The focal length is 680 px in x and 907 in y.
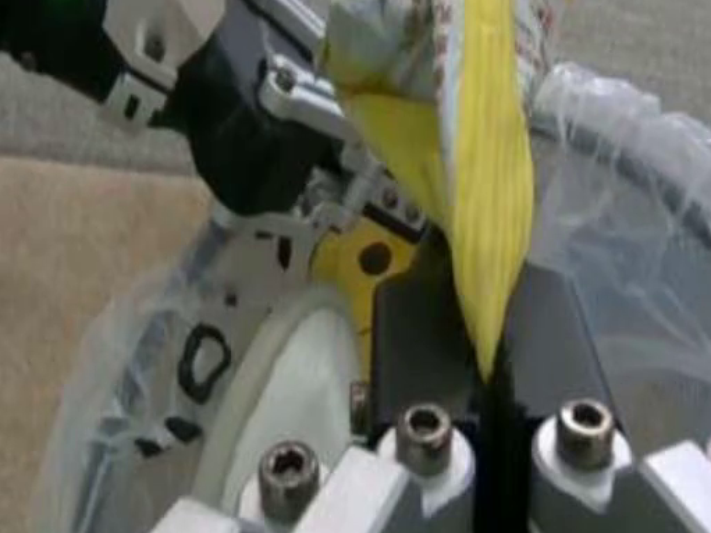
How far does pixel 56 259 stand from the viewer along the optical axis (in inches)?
24.29

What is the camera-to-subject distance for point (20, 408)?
53.2cm

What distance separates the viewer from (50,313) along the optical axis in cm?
58.5

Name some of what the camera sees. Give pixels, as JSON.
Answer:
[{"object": "yellow snack wrapper", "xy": [469, 53]}]

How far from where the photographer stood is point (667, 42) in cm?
102.2

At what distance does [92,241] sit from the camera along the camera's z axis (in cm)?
63.3

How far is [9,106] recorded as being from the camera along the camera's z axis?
0.712m

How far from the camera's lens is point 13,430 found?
1.713 ft

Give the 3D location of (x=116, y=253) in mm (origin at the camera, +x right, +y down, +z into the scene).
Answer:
(-217, -9, 629)

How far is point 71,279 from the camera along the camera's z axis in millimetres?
608
